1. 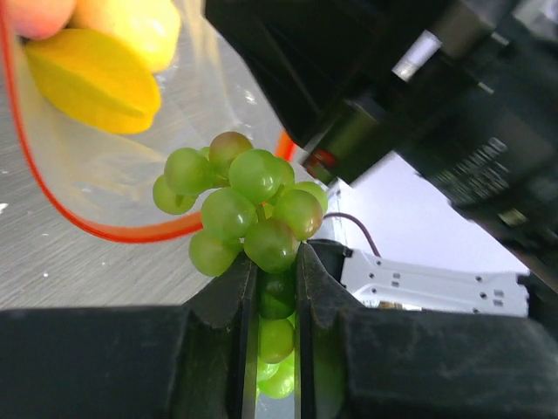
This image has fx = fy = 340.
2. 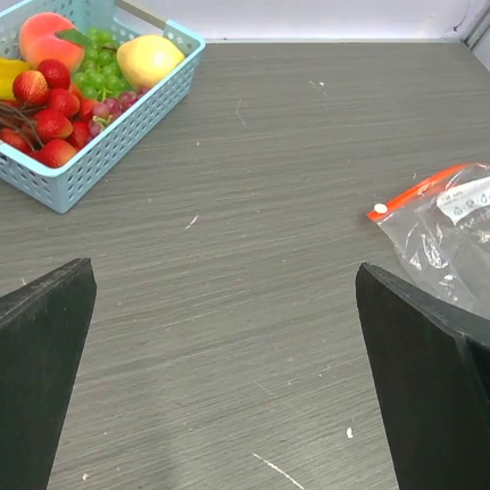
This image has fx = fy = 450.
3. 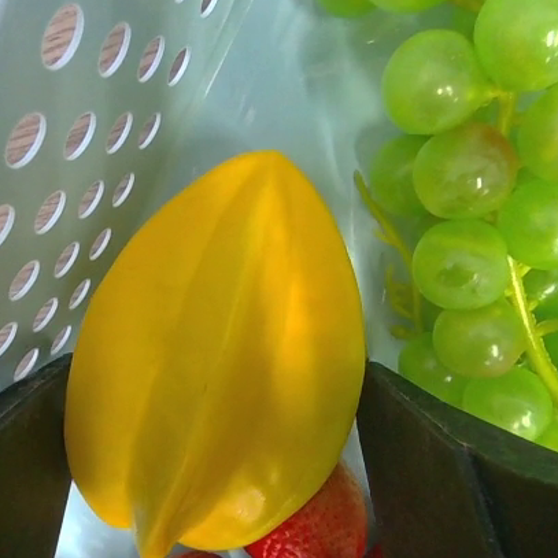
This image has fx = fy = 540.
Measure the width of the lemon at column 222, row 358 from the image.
about 7.4 centimeters
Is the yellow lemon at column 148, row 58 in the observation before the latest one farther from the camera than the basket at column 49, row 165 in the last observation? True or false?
true
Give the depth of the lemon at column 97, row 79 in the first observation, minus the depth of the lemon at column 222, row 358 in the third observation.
14.0 centimeters
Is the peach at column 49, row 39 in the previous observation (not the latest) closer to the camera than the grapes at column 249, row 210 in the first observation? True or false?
false
